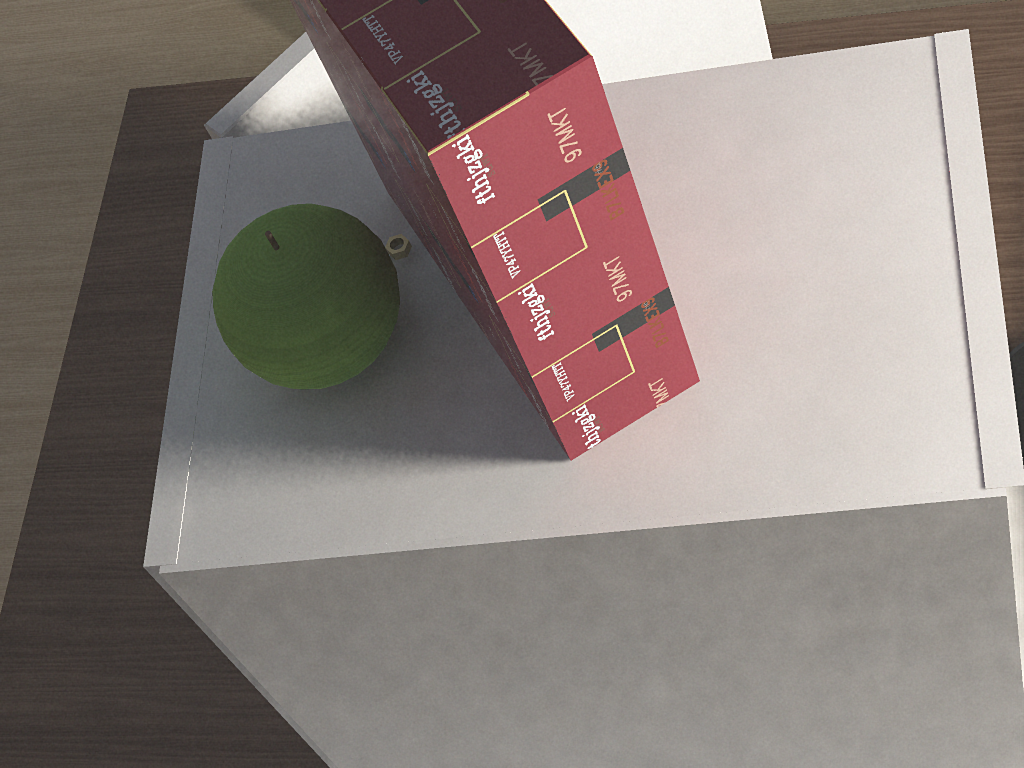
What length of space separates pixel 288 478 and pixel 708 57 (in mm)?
487

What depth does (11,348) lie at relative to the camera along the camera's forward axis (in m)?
2.72

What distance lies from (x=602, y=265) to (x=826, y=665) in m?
0.26

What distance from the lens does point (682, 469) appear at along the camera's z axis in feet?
2.50

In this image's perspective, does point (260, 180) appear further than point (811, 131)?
Yes

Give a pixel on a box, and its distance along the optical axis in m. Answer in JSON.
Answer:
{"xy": [515, 195], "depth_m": 0.646}

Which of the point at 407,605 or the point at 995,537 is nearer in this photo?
the point at 995,537

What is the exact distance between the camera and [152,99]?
1865mm

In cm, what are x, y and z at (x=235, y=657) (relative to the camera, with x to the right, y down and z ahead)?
(-12.6, 12.4, 88.0)

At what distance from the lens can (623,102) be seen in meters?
0.87

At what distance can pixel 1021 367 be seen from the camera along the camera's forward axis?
4.509 feet

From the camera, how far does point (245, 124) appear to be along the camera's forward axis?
92.7 centimetres

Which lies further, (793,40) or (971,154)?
(793,40)

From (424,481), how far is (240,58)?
2.21 meters

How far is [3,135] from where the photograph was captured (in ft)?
9.68

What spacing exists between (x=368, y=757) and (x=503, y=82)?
0.46 meters

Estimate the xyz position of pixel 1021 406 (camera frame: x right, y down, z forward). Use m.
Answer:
(0.371, 0.016, 1.413)

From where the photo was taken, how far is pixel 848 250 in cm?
79.7
